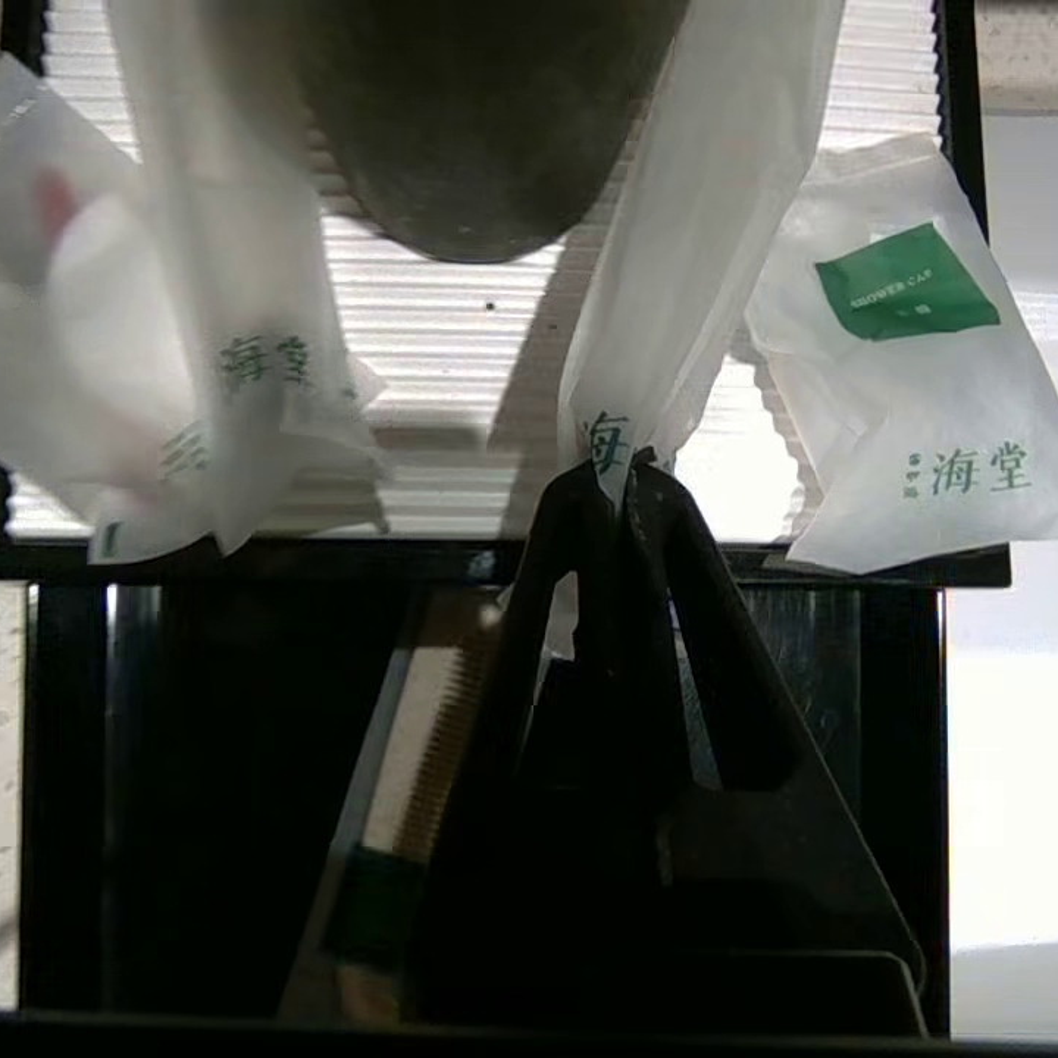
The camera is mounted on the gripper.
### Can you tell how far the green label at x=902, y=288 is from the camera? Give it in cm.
19.1

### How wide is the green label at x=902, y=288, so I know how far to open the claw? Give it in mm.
27

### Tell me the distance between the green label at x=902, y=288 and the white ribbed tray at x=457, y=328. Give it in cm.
9.1

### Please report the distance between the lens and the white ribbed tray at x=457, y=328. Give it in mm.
198

